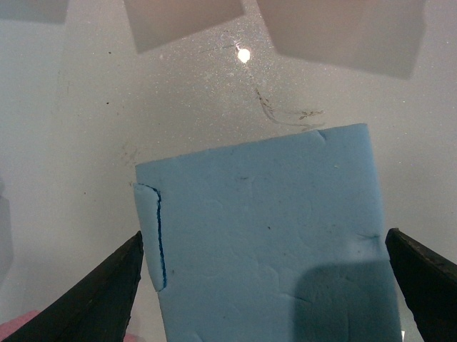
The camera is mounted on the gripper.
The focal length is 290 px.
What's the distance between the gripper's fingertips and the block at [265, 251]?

2.6 centimeters.

